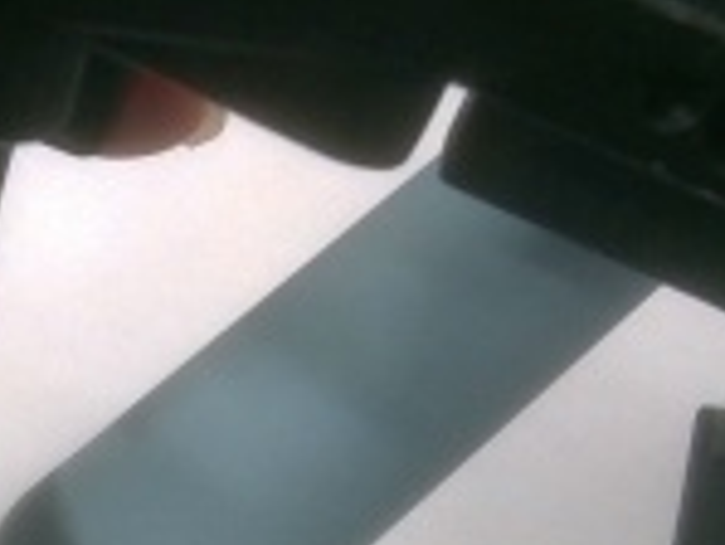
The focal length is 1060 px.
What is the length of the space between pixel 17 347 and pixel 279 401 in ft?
0.605

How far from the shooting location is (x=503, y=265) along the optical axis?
0.074 metres

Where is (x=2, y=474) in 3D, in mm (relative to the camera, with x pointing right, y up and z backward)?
(-74, -41, -206)

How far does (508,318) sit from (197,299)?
17.6 cm

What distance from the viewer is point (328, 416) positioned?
2.92 inches

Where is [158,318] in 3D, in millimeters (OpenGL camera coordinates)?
(-47, -11, -241)

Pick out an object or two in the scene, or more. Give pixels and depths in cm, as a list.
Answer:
- handle (245, 508): 7.4 cm

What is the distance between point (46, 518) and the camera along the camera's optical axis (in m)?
0.077

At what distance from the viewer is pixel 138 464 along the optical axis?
76 mm

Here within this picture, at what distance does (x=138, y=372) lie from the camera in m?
0.226

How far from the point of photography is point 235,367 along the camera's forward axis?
0.251ft

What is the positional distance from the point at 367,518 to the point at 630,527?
0.339 ft

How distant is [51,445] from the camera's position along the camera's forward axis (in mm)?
211

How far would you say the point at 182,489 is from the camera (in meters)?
0.074
